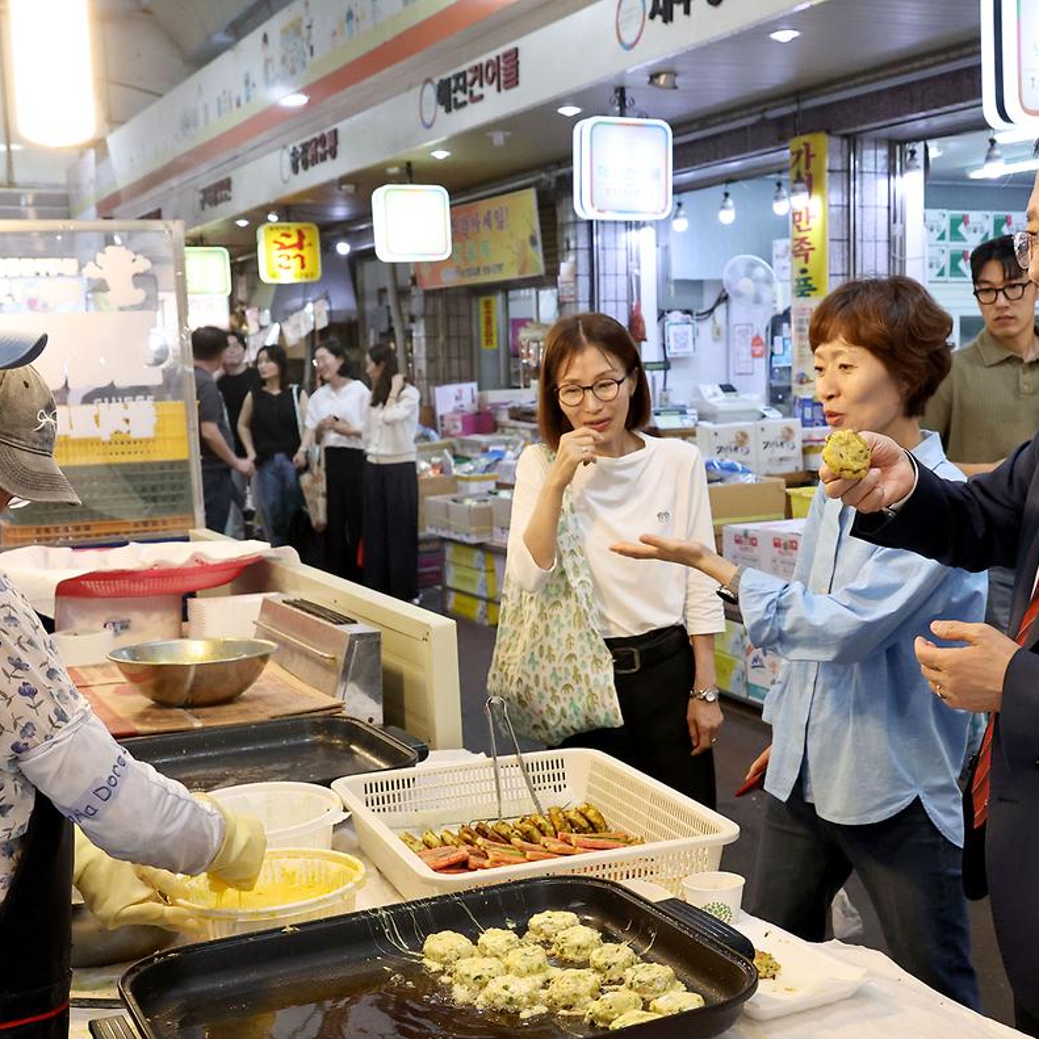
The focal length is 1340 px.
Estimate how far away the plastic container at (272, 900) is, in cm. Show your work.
Endpoints: (186, 908), (365, 869)
Actual size: about 25.1 cm
Size in the image = sqrt((365 - 186)^2 + (908 - 869)^2) = 183 px
Distance from the camera = focal length * actual size / size in the image = 1340 * 25.1 / 183 = 183.8 cm
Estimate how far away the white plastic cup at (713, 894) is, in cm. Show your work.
Endpoints: (681, 892), (743, 892)
Actual size: about 8.6 cm
Size in the image = 743 - 681 = 62 px
Distance from the camera = focal length * actual size / size in the image = 1340 * 8.6 / 62 = 185.9 cm
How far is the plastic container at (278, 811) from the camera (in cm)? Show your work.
Endpoints: (210, 796), (338, 798)
Actual size: about 21.8 cm
Size in the image = sqrt((338 - 210)^2 + (798 - 796)^2) = 128 px
Distance from the camera = focal length * actual size / size in the image = 1340 * 21.8 / 128 = 228.2 cm
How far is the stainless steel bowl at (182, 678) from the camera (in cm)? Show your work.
Endpoints: (110, 658), (271, 658)
Actual size: about 34.6 cm
Size in the image = 271 - 110 = 161 px
Distance from the camera = focal length * actual size / size in the image = 1340 * 34.6 / 161 = 288.0 cm
